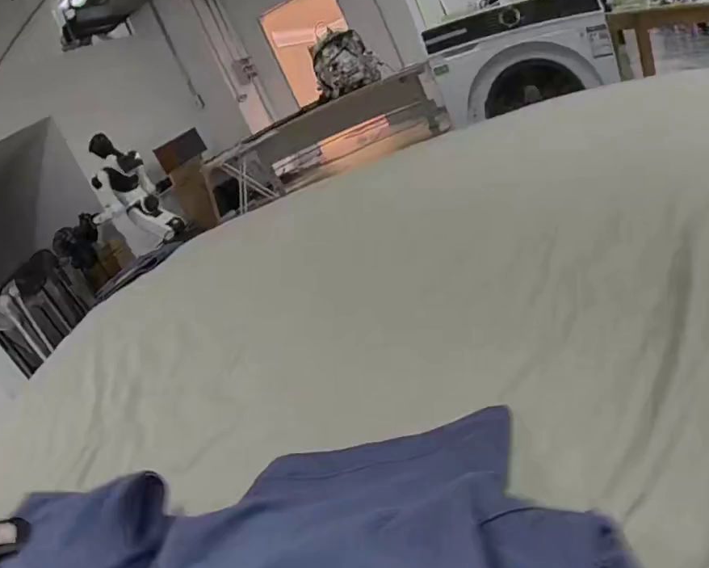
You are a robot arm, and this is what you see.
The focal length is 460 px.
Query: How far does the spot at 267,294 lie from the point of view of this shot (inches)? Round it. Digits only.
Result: 23
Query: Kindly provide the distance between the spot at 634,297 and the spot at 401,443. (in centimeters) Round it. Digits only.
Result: 18
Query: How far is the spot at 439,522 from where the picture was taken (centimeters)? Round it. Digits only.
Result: 18
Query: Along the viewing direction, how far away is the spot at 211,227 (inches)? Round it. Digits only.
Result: 206
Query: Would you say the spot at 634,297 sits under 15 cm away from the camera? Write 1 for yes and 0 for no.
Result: 0
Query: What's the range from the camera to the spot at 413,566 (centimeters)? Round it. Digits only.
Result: 16
